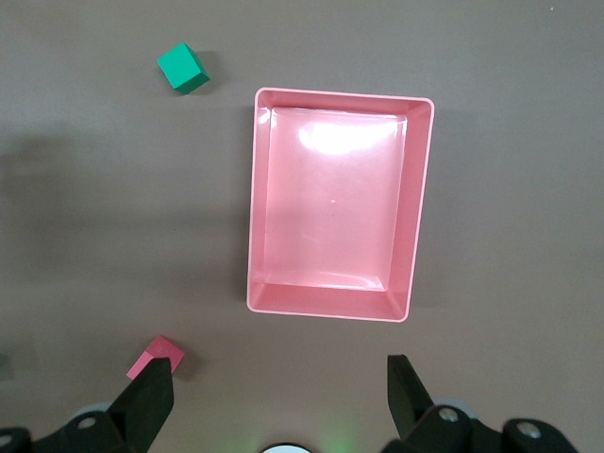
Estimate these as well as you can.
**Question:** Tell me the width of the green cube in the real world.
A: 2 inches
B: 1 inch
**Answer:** A

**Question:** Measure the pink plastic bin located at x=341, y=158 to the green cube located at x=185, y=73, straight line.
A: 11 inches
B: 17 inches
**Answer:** A

